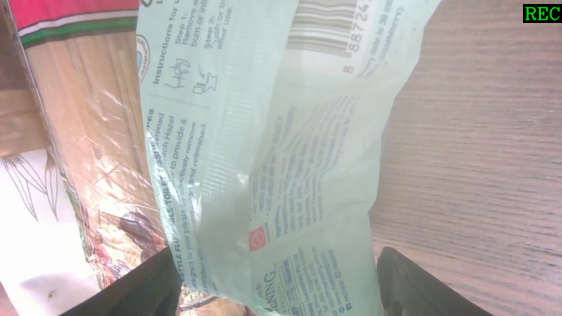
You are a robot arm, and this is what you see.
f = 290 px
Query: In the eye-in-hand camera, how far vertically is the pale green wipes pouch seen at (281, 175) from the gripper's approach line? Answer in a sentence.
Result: That's 3.7 cm up, gripper frame.
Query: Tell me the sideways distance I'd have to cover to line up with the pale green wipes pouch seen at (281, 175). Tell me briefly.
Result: Approximately 0.1 cm to the right.
